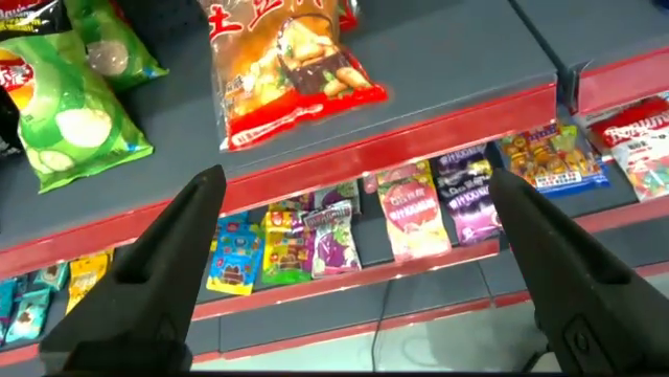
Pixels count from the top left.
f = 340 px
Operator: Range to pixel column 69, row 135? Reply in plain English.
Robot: Relative to the camera, pixel column 69, row 135 sits at a depth of 37.5 centimetres.
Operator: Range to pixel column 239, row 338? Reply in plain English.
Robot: Relative to the camera, pixel column 239, row 338 sits at a depth of 109.5 centimetres.
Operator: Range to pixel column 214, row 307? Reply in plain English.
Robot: Relative to the camera, pixel column 214, row 307 sits at a depth of 75.0 centimetres.
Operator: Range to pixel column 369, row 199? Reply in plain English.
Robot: Relative to the camera, pixel column 369, row 199 sits at a depth of 75.5 centimetres.
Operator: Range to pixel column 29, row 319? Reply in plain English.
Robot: Relative to the camera, pixel column 29, row 319 sits at a depth of 83.1 centimetres.
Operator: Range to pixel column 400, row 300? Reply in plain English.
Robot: Relative to the camera, pixel column 400, row 300 sits at a depth of 101.8 centimetres.
